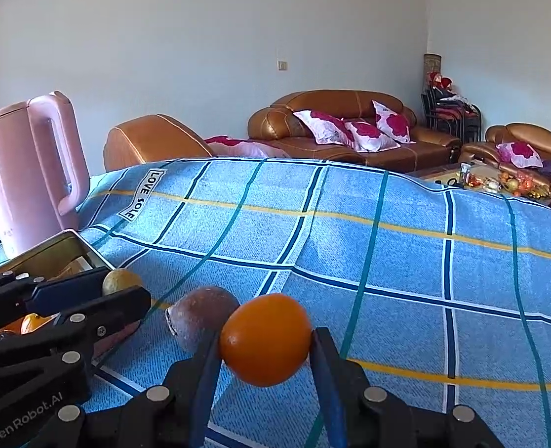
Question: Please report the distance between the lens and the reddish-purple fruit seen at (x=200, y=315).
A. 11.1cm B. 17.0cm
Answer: B.

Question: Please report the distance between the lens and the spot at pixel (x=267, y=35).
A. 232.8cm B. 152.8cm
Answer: A.

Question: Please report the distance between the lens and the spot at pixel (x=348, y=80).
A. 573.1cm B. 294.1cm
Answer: B.

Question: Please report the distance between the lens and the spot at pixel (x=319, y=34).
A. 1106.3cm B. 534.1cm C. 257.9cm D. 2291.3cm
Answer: C.

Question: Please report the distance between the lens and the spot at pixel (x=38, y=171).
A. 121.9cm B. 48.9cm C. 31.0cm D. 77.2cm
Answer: C.

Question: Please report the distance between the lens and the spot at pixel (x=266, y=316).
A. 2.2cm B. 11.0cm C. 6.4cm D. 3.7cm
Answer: B.

